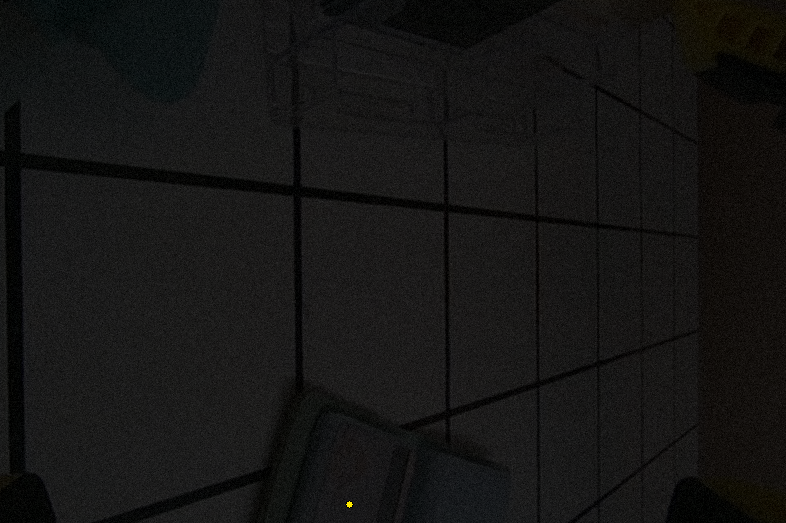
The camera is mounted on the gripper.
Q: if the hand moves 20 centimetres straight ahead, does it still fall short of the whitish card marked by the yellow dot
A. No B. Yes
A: A
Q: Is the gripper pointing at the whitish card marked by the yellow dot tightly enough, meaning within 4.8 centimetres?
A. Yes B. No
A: B
